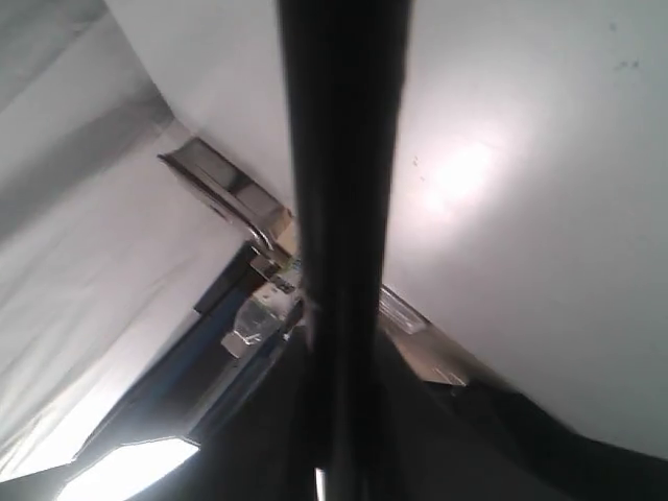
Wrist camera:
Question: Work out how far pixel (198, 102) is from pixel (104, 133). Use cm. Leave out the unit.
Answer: 27.6

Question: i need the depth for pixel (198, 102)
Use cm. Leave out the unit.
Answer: 62.6

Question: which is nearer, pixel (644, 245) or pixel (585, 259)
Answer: pixel (644, 245)

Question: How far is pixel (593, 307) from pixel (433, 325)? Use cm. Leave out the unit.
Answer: 37.2

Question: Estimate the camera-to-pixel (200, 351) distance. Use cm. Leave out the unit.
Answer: 206.6

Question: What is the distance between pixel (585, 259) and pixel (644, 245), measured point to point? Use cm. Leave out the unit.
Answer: 4.7

